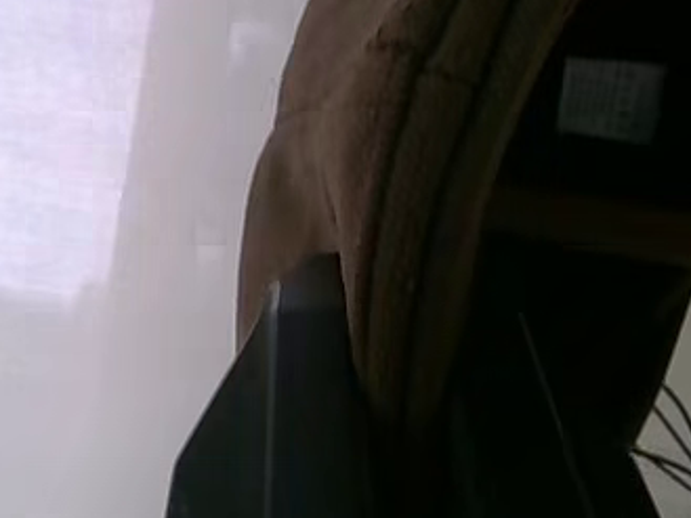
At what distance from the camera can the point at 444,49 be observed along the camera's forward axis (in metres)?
0.067

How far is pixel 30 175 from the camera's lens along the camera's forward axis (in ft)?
2.170

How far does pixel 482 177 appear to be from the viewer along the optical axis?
0.225 ft

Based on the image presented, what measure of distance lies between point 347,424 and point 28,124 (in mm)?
658

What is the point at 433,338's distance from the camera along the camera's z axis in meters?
0.069

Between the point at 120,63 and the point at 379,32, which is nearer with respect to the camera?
the point at 379,32

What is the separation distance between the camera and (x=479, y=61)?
67 millimetres

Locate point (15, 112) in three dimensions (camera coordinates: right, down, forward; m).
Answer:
(-0.268, -0.120, 0.652)

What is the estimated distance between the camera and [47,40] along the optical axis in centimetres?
65.0

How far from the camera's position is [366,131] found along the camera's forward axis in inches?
2.73

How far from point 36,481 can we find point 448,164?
716mm

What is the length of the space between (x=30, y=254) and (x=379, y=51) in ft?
2.155

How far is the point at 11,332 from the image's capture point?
67.7 centimetres

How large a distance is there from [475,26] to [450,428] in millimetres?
32

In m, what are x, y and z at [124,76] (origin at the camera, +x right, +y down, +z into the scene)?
(-0.181, -0.150, 0.664)

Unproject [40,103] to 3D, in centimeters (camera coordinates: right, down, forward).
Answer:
(-24.8, -12.7, 65.5)

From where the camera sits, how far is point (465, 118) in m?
0.067

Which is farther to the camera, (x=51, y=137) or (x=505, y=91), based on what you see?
(x=51, y=137)
